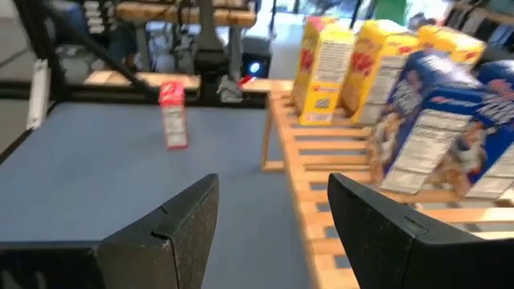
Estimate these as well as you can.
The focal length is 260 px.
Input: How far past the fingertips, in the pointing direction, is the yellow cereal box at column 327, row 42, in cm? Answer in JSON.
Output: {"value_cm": 21.0}
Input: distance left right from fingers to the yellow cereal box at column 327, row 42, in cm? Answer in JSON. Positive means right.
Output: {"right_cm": 6.9}
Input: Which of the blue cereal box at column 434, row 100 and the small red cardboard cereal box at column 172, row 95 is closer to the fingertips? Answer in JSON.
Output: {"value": "blue cereal box"}
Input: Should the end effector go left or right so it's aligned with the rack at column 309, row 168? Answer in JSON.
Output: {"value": "right"}
